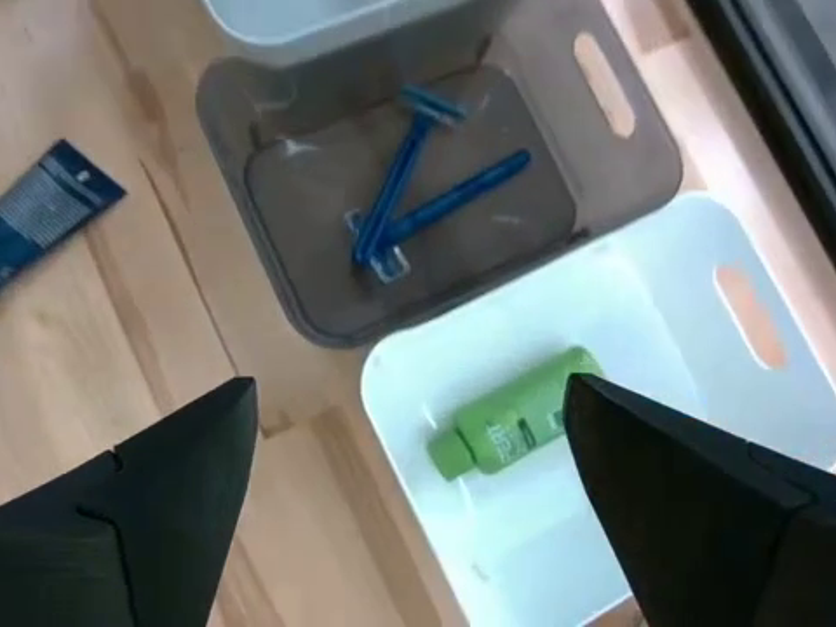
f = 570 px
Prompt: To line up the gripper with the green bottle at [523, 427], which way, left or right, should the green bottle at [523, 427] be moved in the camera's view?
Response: Left.

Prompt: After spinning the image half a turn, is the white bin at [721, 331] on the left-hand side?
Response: Yes.

